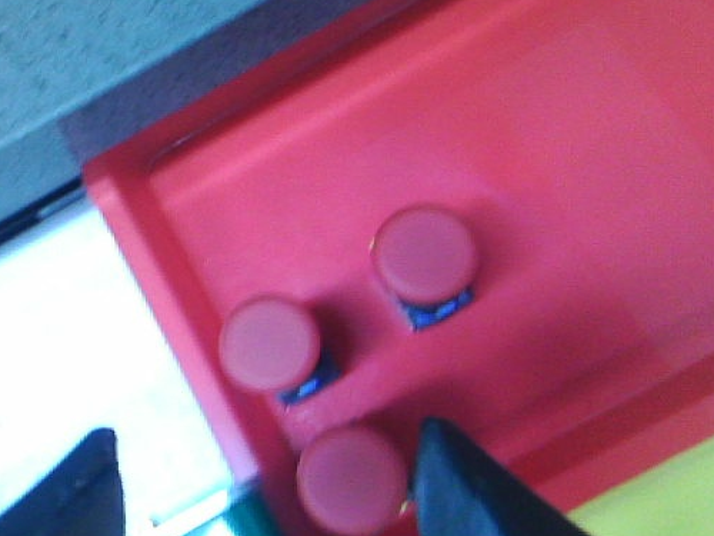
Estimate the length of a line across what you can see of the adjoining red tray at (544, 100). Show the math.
True span ~ 23.3 cm
Edges: (380, 26), (619, 482)
Apparent span = sqrt((619 - 380)**2 + (482 - 26)**2) = 515 px
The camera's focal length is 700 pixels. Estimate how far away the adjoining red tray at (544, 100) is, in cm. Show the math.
Distance from the camera = focal length * true span / apparent span = 700 * 23.3 / 515 = 31.7 cm
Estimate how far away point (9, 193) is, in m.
0.323
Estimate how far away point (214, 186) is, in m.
0.356
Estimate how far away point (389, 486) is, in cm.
24.0
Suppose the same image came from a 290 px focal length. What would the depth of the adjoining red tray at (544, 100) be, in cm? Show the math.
Distance from the camera = focal length * true span / apparent span = 290 * 23.3 / 515 = 13.1 cm
